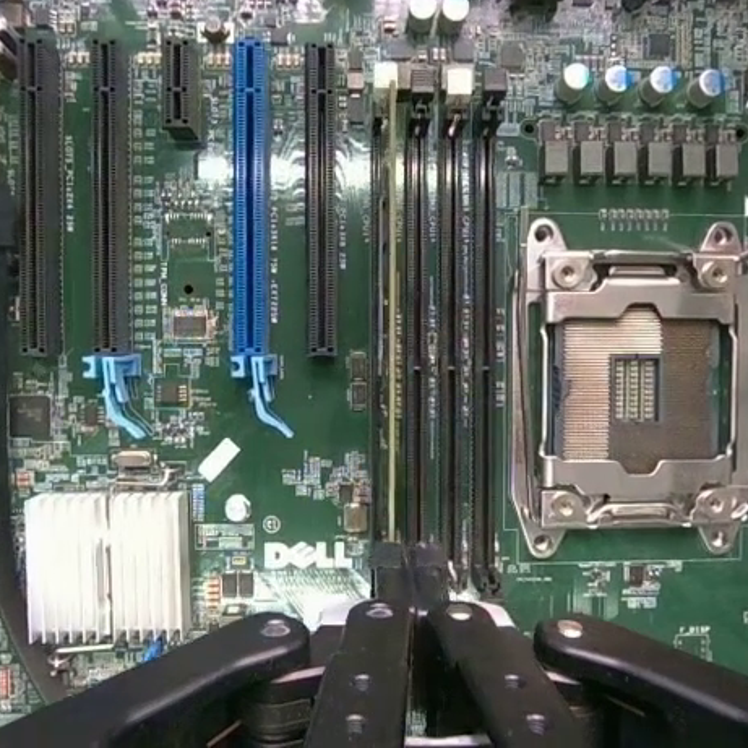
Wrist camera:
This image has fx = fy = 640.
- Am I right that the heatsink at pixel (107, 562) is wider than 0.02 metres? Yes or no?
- yes
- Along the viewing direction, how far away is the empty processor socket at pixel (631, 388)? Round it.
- 19 centimetres
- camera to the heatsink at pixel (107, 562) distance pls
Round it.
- 18 centimetres
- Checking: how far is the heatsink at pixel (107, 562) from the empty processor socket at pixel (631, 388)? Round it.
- 16 centimetres
